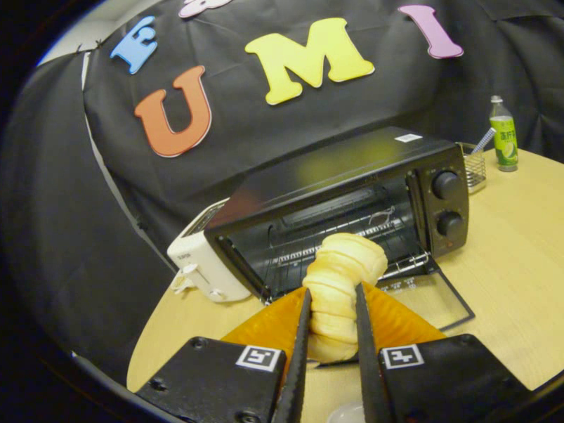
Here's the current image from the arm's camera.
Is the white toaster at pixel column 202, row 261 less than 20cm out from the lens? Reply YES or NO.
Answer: NO.
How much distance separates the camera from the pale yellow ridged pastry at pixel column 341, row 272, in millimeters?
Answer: About 146mm.
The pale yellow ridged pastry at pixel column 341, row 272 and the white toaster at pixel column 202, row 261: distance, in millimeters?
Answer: About 273mm.
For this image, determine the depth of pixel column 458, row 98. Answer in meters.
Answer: About 0.501m.
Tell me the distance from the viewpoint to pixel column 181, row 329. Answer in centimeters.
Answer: About 37.5cm.
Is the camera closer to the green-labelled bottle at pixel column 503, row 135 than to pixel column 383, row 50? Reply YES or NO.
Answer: YES.
